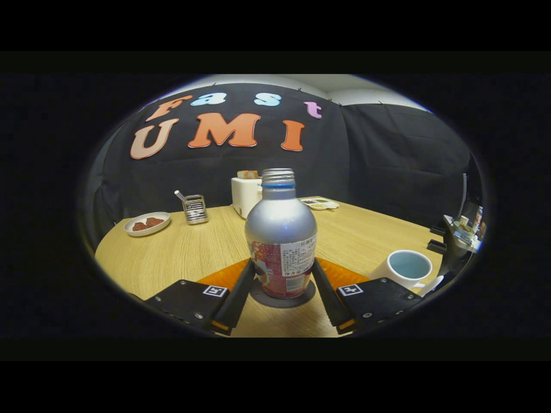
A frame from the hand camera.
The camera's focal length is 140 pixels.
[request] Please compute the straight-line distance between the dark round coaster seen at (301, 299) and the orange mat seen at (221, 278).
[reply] 9.9cm
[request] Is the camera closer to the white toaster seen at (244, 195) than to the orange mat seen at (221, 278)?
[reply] no
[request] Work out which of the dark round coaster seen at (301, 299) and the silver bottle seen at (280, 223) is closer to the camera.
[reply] the silver bottle
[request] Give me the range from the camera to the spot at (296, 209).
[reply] 10.4cm
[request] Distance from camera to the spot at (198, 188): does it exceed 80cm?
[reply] no
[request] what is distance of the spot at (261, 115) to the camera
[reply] 49.8cm
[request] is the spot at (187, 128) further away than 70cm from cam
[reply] no
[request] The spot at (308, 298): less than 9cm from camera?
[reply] no
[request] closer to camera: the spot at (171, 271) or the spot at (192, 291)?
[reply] the spot at (192, 291)
